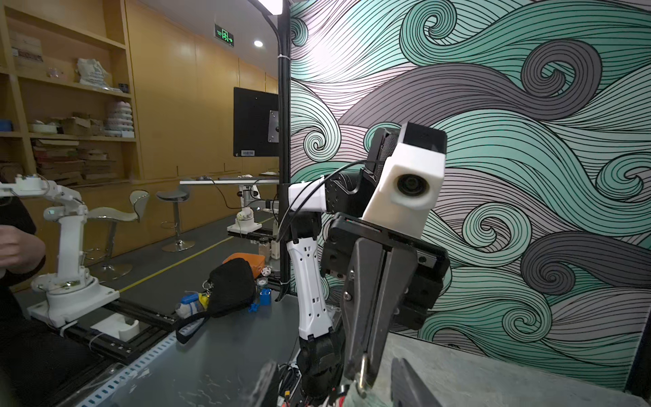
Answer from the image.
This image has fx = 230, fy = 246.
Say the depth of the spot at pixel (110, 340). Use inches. Close to 22.7 inches.
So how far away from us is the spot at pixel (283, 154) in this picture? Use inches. I'd say 31.0 inches.
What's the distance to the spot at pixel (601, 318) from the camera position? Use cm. Estimated at 61.8 centimeters.
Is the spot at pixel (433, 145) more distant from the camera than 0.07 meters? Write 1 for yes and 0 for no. 1
